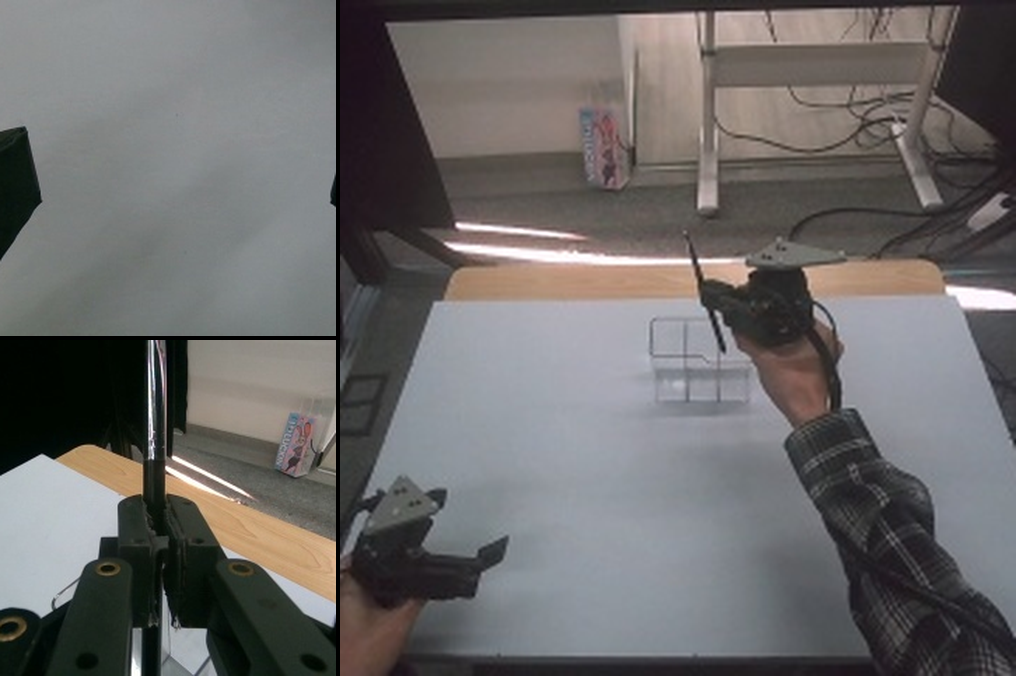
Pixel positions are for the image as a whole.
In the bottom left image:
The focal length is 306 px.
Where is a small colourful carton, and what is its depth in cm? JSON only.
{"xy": [297, 444], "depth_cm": 135.9}
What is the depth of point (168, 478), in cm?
47.8
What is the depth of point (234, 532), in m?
0.375
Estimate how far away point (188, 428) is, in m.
1.830
